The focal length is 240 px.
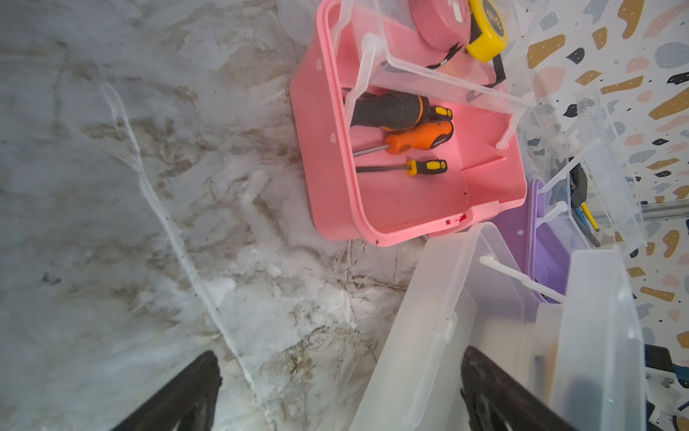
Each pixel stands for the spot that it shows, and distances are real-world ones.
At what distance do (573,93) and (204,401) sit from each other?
654 mm

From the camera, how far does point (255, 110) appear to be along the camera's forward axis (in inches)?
7.55

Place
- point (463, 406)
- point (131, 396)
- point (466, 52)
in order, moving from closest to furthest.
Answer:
point (131, 396), point (466, 52), point (463, 406)

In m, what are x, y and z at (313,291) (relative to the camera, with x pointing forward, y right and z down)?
(0.201, -0.023, 0.052)

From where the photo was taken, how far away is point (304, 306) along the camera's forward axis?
195mm

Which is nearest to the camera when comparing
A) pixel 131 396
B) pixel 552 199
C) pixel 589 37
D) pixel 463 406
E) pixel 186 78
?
pixel 131 396

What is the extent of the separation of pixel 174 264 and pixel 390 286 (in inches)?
7.37

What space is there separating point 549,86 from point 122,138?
0.62 meters

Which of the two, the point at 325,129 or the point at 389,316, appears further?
the point at 389,316

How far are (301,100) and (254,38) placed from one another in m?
0.07

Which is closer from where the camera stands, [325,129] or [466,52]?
[325,129]

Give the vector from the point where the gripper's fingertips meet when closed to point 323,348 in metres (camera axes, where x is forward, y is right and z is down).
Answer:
(0.105, -0.014, 0.045)

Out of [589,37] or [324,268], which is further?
[589,37]

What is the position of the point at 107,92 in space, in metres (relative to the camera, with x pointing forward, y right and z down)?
(0.143, -0.138, -0.074)

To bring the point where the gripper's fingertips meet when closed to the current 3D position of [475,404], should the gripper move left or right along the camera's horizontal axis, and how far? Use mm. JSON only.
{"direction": "right", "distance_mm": 47}

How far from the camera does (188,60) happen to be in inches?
6.67

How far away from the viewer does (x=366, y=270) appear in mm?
235

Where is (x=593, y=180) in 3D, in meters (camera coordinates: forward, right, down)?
(0.349, 0.366, -0.061)

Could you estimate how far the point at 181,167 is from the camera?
15.9 cm

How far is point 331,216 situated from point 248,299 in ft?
0.27

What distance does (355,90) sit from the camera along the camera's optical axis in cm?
15.1

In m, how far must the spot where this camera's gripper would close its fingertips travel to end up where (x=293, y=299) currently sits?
0.10

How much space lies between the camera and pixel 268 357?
176mm

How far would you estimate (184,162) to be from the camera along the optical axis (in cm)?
16.1

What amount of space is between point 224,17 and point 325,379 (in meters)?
0.28

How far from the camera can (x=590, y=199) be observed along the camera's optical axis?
0.37 m

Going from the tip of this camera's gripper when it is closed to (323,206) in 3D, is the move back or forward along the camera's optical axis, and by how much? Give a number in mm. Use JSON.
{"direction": "forward", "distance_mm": 84}
